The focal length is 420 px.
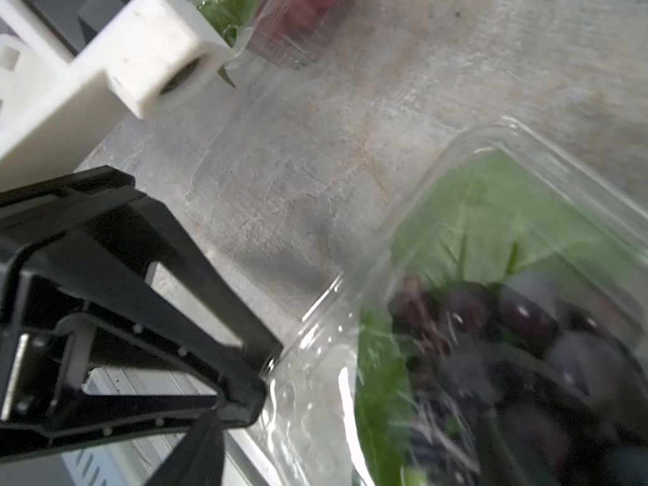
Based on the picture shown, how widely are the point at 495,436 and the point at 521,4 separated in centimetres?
19.4

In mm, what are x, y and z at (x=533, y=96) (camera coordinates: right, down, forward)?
(102, -66, 189)

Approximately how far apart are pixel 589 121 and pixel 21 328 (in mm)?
225

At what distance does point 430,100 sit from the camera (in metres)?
0.219

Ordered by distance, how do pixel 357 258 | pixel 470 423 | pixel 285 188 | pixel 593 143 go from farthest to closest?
pixel 285 188, pixel 357 258, pixel 593 143, pixel 470 423

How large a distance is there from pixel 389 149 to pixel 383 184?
0.019m

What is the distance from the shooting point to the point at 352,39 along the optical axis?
0.827 ft

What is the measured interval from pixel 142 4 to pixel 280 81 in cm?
17.4

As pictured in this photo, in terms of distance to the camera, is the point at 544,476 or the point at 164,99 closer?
the point at 544,476

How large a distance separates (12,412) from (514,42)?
0.244 m

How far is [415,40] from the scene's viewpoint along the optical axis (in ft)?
0.745

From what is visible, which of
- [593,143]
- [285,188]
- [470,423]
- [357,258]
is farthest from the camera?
[285,188]

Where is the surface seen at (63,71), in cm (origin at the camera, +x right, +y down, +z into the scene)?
(-7.6, -4.8, 13.0)

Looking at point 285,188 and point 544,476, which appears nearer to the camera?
point 544,476

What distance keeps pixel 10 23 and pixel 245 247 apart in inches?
6.81

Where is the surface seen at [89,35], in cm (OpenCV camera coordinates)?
(-7.0, -5.9, 13.0)

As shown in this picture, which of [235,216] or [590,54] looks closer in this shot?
[590,54]

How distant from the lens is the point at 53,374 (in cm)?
15.8

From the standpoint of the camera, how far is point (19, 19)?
0.132 meters

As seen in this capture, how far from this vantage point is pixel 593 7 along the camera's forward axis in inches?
6.89

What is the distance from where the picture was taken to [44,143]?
0.473 ft

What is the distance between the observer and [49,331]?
0.477 ft

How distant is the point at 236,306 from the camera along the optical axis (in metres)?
0.173
